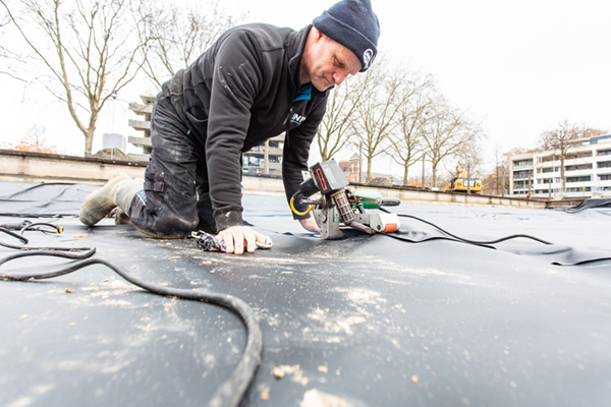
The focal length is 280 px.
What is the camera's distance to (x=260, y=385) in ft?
1.04

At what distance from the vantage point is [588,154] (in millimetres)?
38250

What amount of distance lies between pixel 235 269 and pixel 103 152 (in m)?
10.8

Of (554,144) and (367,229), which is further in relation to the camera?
(554,144)

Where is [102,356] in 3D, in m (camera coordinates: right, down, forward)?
(-0.26, 0.20, 0.36)

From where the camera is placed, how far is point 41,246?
1.17m

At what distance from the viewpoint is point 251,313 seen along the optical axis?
1.45ft

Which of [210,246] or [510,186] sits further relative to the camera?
[510,186]

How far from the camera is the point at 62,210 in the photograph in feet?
10.3

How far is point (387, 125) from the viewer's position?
16656mm

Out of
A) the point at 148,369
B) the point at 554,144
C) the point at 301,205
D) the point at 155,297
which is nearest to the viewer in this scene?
the point at 148,369

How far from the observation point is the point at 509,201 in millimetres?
12703

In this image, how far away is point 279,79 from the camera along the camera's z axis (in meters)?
1.27

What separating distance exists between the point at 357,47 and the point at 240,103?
0.50 meters

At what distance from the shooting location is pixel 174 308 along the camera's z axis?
1.69 feet

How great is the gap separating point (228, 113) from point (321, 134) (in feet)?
46.6

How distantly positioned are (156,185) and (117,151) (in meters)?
10.4

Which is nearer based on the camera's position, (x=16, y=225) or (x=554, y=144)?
(x=16, y=225)

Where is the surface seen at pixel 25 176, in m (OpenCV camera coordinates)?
(-5.06, -0.49, 5.07)

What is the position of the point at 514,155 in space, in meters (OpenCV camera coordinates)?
(34.07, -7.87, 45.53)

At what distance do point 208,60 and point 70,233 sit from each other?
1.33 m

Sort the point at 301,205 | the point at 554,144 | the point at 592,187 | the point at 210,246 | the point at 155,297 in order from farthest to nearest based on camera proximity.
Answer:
the point at 592,187 > the point at 554,144 > the point at 301,205 > the point at 210,246 > the point at 155,297

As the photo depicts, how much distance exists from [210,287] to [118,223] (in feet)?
6.19
